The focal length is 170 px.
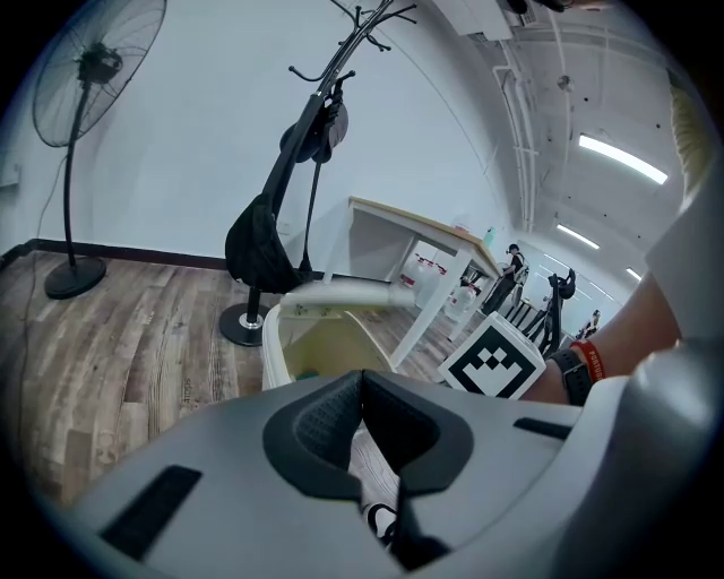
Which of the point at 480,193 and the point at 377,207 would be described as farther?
the point at 480,193

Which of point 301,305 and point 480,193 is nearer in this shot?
point 301,305

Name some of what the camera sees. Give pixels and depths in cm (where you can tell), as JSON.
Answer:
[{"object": "white table", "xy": [417, 232]}, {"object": "black bag", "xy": [266, 243], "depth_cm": 46.4}, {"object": "bin", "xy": [278, 339]}, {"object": "floor fan", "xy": [96, 67]}]

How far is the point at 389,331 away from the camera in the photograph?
4.322 ft

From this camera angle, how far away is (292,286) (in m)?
0.590

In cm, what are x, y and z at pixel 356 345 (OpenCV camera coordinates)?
(-1.2, 14.7, 41.8)

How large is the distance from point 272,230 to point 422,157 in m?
1.789

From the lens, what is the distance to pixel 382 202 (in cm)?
153.2

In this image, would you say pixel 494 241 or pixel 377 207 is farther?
pixel 494 241

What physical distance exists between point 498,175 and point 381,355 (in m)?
4.080

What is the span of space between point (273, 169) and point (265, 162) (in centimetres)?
71.8

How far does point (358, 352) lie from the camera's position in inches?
16.34

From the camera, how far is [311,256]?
4.668ft

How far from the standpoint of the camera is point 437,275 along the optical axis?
2067 mm

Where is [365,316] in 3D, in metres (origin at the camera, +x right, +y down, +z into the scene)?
(0.034, 0.237, 1.379)

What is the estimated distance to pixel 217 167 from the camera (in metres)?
0.734

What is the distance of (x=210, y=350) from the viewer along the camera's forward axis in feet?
1.855

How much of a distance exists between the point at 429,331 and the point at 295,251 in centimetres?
143.9
